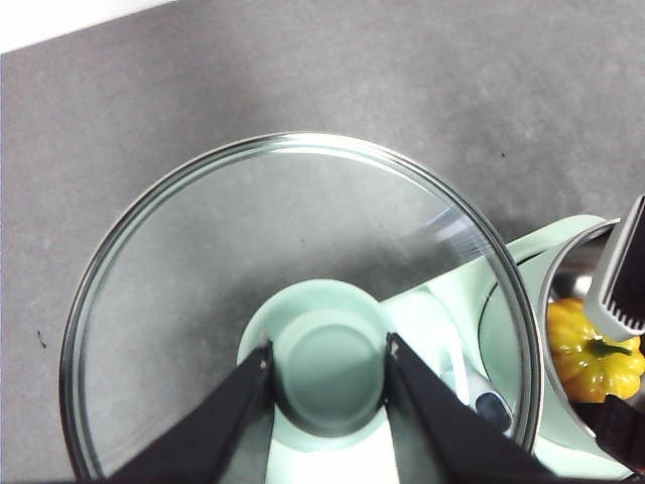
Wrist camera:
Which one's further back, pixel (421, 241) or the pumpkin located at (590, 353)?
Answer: pixel (421, 241)
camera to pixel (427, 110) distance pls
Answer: 47.4 cm
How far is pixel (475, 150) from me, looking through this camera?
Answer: 46.6 cm
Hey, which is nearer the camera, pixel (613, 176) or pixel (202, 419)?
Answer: pixel (202, 419)
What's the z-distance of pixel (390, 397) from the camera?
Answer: 10.1 cm
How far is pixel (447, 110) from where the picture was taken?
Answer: 47.6 cm
